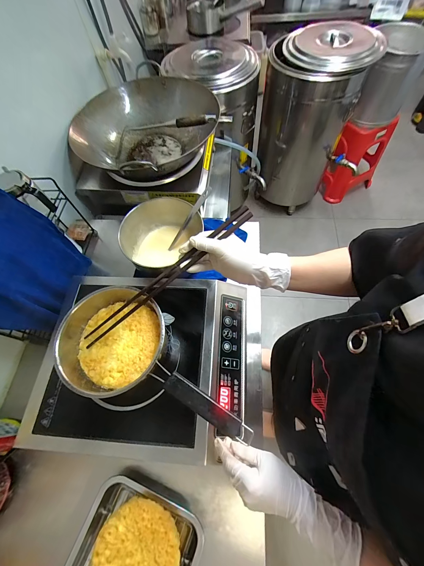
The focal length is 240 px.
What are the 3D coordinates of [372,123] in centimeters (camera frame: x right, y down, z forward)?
(87.8, -87.3, 132.2)

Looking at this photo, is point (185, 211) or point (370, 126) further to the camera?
point (370, 126)

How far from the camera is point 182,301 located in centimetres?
53.5

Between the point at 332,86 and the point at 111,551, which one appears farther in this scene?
the point at 332,86

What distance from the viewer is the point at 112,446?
423 millimetres

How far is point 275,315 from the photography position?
1.365 m

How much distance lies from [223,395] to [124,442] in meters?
0.192

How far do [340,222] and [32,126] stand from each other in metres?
1.699

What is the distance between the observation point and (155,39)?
4.139ft

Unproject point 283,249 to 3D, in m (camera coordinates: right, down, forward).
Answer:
(0.549, -0.254, 1.846)

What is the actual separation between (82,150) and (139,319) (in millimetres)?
563

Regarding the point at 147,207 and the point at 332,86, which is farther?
the point at 332,86

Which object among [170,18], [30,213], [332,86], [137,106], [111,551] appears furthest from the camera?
[170,18]

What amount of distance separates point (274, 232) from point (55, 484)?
66.68 inches

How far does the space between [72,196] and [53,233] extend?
27.2cm

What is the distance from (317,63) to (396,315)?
3.990 feet

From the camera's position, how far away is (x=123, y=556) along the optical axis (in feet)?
1.278

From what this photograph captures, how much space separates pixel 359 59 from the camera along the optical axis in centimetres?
96.7

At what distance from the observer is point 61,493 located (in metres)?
0.586

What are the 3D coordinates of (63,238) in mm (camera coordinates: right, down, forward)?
(-382, -115, 620)

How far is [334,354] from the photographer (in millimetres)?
284

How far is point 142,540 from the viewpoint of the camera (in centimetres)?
40.0

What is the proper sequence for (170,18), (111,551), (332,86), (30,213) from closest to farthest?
(111,551)
(30,213)
(332,86)
(170,18)
